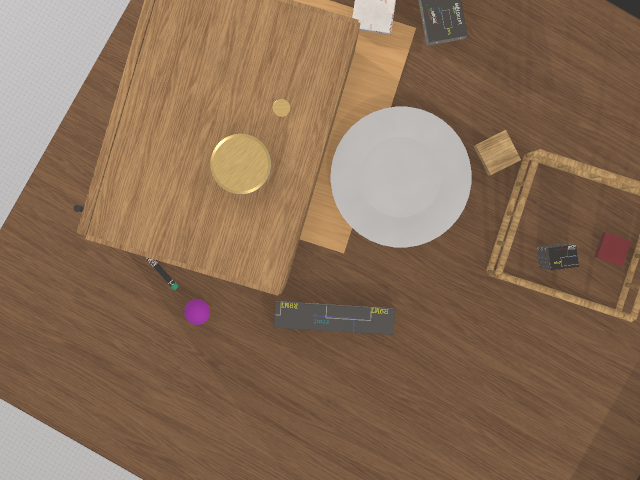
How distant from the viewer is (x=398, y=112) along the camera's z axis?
3767mm

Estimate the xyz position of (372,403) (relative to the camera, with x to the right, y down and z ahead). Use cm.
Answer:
(8.7, 27.2, 378.8)

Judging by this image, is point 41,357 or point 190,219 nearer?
point 190,219

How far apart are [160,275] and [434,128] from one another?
51.6 cm

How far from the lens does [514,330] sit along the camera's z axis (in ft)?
12.425

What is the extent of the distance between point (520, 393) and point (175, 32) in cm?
95.4

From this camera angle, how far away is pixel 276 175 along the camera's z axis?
126.91 inches

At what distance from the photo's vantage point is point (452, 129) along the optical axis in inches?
148.25

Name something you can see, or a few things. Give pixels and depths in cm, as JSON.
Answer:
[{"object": "cube", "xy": [497, 152], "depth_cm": 372.9}, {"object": "box", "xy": [557, 256], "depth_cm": 359.1}]

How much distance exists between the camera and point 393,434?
3.789 metres

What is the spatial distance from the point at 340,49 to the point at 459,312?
0.716 metres

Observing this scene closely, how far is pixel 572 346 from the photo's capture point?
3.787m

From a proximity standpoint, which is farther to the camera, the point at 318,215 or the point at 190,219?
the point at 318,215

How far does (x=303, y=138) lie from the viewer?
322.3 centimetres

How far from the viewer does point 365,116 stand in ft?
12.353

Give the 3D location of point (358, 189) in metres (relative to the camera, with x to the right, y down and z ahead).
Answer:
(0.064, -0.084, 3.777)

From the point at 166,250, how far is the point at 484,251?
746mm
